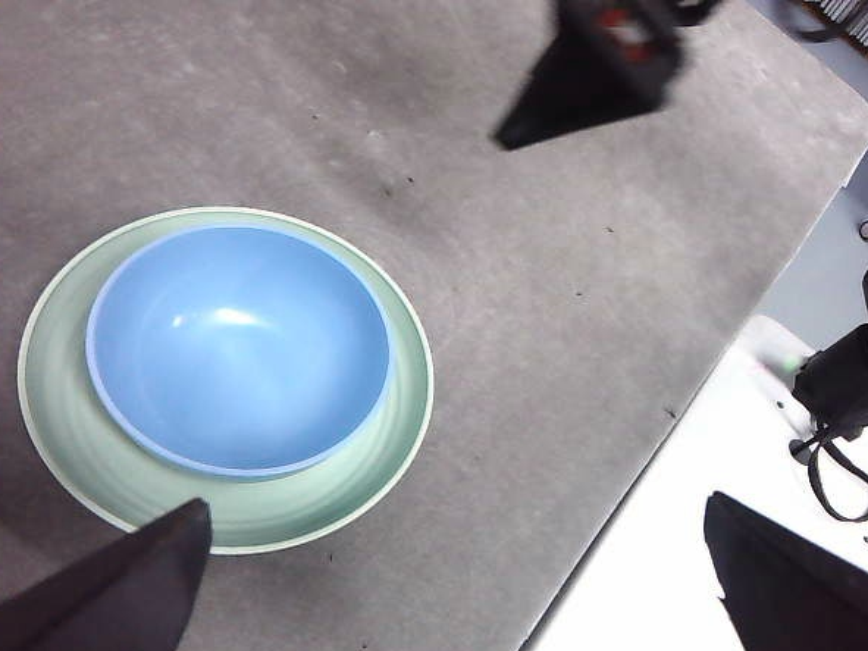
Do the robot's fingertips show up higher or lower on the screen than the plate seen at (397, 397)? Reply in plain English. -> In the picture, the robot's fingertips appear lower than the plate seen at (397, 397).
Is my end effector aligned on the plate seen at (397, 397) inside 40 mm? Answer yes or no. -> no
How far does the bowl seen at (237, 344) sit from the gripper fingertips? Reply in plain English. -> Roughly 275 mm.
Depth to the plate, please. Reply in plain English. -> It's 378 mm away.
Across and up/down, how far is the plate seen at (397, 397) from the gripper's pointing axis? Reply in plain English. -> Shift 37 mm to the left and 85 mm down.
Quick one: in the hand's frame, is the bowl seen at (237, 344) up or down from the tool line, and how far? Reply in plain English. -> The TCP, moving up or down in the gripper's own frame to center on the bowl seen at (237, 344), needs to go 53 mm down.
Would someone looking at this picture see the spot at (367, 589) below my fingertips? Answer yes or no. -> Yes.
